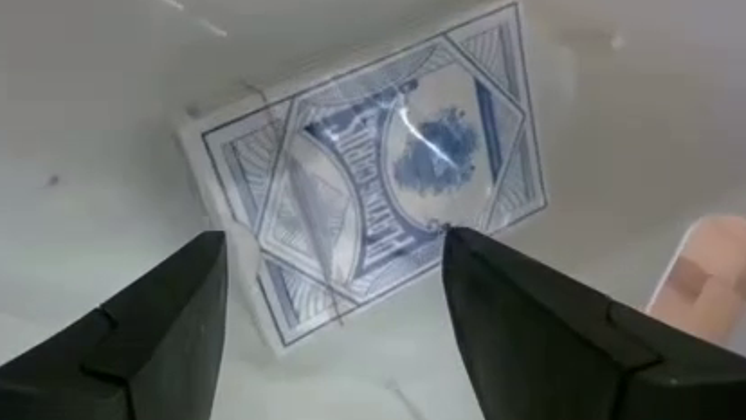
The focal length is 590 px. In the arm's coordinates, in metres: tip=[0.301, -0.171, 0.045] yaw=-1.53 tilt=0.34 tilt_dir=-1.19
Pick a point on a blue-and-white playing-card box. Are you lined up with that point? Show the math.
Blue-and-white playing-card box: pixel (377, 154)
Spot straight below the gripper: (288, 205)
Offset right in the picture ≈ 0.024 m
Offset up in the picture ≈ 0.010 m
Picture right, in the arm's axes = (cos(yaw), sin(yaw)) = (cos(-1.53), sin(-1.53)) = (0.041, -0.999)
Picture up, in the arm's axes = (-sin(yaw), cos(yaw)) = (0.999, 0.041)
Move = offset right × picture right + offset up × picture up = 0.024 × (0.041, -0.999) + 0.010 × (0.999, 0.041) = (0.011, -0.024) m
Goal = tip + move = (0.301, -0.171) + (0.011, -0.024) = (0.312, -0.195) m
Distance to move = √(0.011² + (-0.024)²) = 0.026 m
Lined up (within 0.02 m)? 0.026 ≥ 0.02, so no
